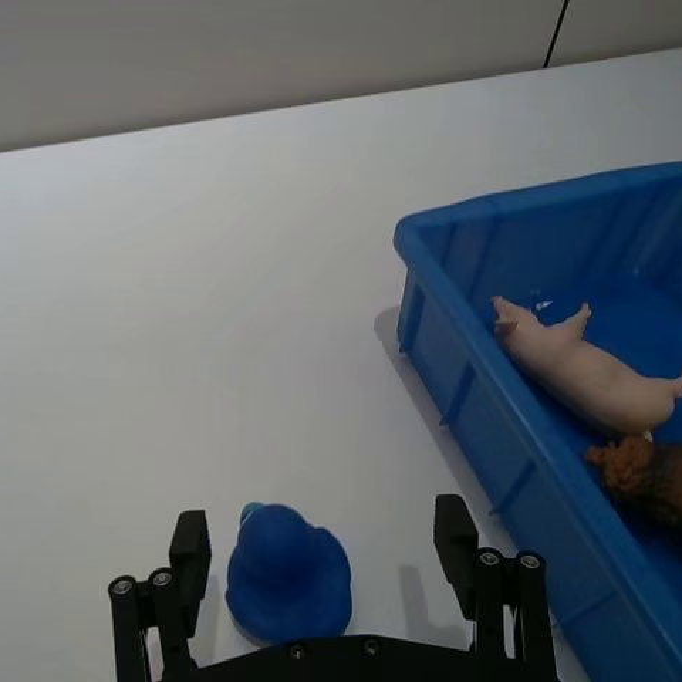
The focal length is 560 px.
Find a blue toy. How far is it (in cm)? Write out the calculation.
Position in the image: (289, 571)
Edge pixels: (229, 573), (350, 573)
Size in pixels = 350 - 229 = 121 px
Physical size ≈ 4.1 cm
Distance from the camera = focal length × physical size / size in pixels = 560 × 4.1 / 121 = 19.0 cm
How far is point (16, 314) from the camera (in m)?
0.286
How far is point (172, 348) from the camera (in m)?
0.278
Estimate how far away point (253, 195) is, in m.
0.362
